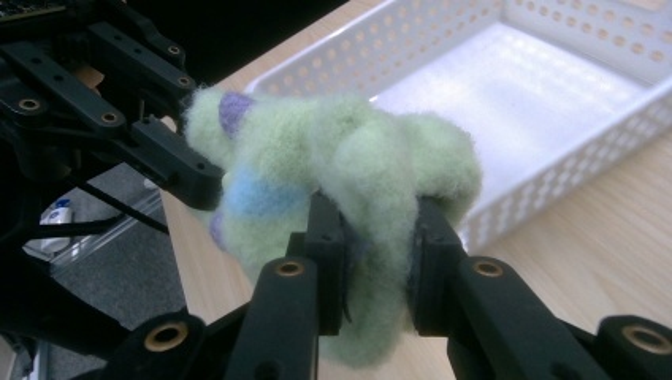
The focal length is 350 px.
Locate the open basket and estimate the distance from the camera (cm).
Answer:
[507, 95], 30.8 cm

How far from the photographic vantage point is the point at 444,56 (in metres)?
0.362

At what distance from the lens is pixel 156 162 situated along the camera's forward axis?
0.429ft

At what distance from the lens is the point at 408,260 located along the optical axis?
79 mm

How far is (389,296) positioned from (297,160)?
0.040 metres

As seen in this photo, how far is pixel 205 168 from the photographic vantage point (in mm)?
119

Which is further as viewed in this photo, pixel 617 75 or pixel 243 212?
pixel 617 75

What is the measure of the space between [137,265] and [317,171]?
1.219m

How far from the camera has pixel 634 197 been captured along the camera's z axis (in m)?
0.229

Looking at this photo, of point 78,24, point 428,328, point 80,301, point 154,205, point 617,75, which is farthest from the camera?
point 154,205

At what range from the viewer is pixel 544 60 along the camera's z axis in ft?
1.038

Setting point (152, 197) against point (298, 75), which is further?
point (152, 197)

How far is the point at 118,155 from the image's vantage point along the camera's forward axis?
5.33 inches

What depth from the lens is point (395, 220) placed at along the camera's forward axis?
77 millimetres

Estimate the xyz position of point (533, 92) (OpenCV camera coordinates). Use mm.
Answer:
(174, -86, 301)

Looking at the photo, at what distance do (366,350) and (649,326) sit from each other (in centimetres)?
5.6

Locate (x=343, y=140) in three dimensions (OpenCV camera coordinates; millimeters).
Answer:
(2, -12, 82)

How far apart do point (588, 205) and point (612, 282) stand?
54mm
